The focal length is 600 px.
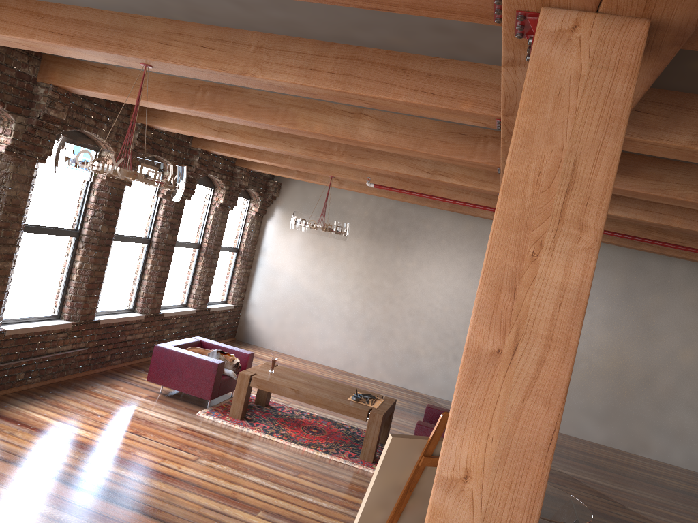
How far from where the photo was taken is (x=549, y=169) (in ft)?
5.51

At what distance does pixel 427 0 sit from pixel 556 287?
100 centimetres

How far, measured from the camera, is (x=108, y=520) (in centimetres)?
428

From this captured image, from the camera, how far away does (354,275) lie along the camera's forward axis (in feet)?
36.4

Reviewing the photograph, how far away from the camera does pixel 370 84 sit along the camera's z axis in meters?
3.35

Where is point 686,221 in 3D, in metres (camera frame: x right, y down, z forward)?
(3.12, -0.11, 5.58)

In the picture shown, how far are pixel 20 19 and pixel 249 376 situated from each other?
4.41 meters

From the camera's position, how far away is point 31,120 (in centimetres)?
567

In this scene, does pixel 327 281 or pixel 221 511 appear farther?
pixel 327 281

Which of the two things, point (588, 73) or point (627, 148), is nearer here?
point (588, 73)

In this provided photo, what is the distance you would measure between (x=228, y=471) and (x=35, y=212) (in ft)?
11.0

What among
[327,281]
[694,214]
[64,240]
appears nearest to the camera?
[694,214]

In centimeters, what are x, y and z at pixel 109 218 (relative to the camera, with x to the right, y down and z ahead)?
(-286, -18, 720)

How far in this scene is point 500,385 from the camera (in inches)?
65.7

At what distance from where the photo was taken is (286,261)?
1144cm

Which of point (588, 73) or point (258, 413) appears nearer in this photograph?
point (588, 73)

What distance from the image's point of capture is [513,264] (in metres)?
1.68

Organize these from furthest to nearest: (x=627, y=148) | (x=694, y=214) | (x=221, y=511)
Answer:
(x=694, y=214), (x=221, y=511), (x=627, y=148)

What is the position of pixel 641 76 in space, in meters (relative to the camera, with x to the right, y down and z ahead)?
(1.00, -0.54, 2.07)

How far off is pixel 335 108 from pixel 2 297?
3.79 metres

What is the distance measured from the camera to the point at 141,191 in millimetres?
3577

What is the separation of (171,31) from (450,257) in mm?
7773

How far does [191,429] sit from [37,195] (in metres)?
2.94
